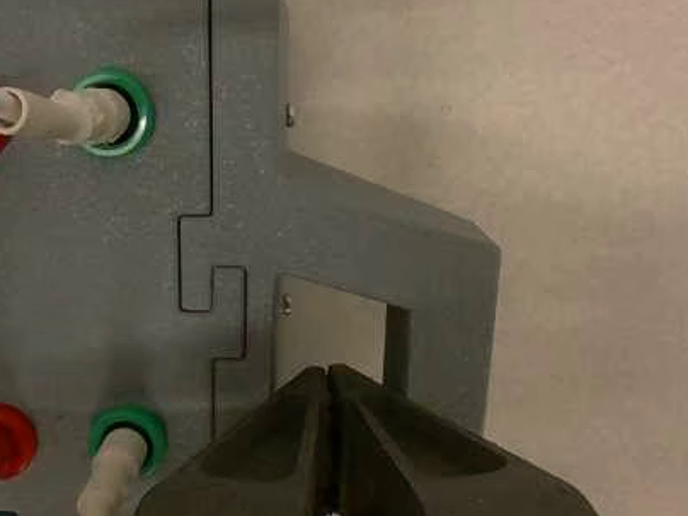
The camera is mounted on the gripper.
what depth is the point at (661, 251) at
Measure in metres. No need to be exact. about 0.21 metres
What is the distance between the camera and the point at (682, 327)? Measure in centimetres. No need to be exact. about 21 centimetres
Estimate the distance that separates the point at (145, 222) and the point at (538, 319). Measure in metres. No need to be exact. about 0.13 metres
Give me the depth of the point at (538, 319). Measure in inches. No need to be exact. about 8 inches
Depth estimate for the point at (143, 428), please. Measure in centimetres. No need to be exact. about 12 centimetres
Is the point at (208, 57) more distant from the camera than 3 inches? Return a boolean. true
